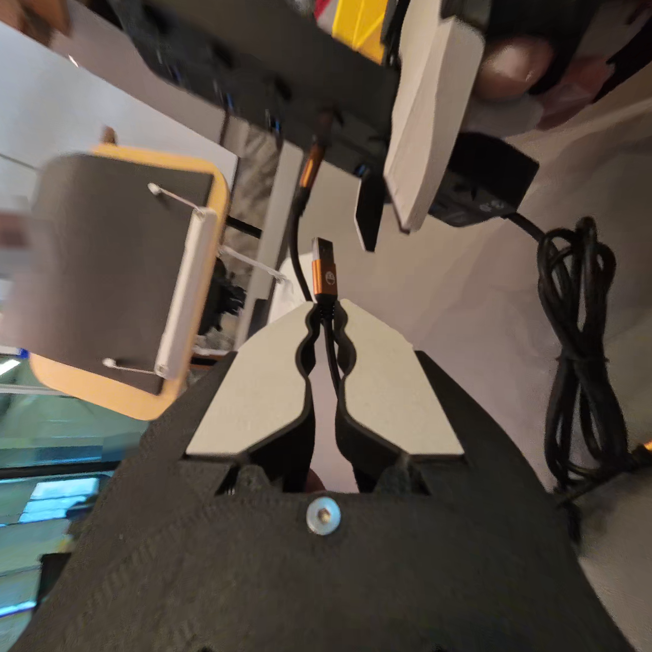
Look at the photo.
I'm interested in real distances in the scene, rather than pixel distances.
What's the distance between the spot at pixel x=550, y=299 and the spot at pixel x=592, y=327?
about 2 cm
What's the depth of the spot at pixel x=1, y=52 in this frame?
about 297 cm
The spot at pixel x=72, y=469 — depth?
about 137 cm
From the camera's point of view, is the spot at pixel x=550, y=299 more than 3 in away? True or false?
true
